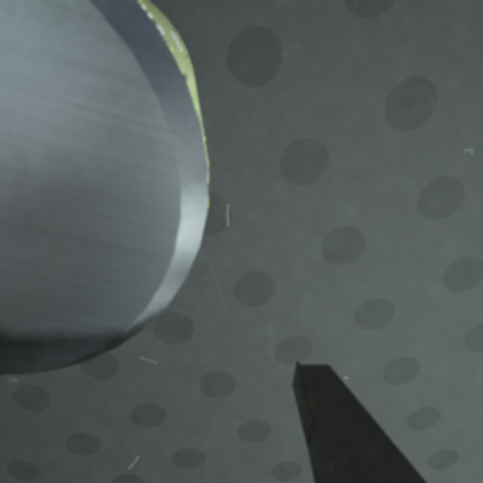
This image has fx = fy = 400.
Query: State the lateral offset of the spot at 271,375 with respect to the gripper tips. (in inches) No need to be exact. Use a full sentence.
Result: With respect to the gripper tips, the lateral displacement of the spot at 271,375 is 2 inches to the right.
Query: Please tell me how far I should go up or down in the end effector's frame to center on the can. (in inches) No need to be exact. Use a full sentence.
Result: Viewed through the wrist-mounted camera, the can is displaced vertically from the gripper's boresight by 2 inches up.
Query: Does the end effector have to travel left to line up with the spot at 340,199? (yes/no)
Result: No.
